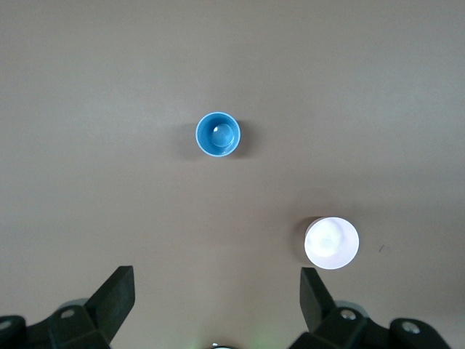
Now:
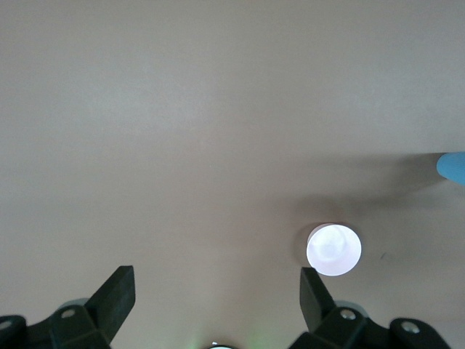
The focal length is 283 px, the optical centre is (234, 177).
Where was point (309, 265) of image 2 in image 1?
[308, 262]
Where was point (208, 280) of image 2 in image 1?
[207, 278]
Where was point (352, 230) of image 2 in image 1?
[349, 223]
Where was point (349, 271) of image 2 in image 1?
[347, 265]
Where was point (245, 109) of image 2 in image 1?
[239, 106]
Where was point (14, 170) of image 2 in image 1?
[11, 172]
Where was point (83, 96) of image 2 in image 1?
[79, 97]
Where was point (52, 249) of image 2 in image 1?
[49, 251]
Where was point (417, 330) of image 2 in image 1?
on the gripper
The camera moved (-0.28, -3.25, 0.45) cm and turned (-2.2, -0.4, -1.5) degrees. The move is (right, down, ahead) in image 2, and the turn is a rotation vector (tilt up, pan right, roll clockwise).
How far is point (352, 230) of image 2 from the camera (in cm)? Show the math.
Match in image 1: (349, 223)
Lens distortion: small
Without the rotation = (349, 223) rotated by (2.2, 0.4, 1.5) degrees = (350, 215)
Parallax in y = 215 - 230 = -15 px
Pixels from centre = 215 - 177 = 38 px
Depth = (focal length * move down - pixels from centre * move ahead) / parallax = (283 * (-3.25) - 38 * 0.45) / (-15) = (-919.75 - 17.1) / (-15) = -936.85 / (-15) = 62.5 cm
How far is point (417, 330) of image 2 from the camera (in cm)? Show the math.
Match in image 1: it moves with the camera, so can't triangulate
Depth by eye ≈ 9.3 cm
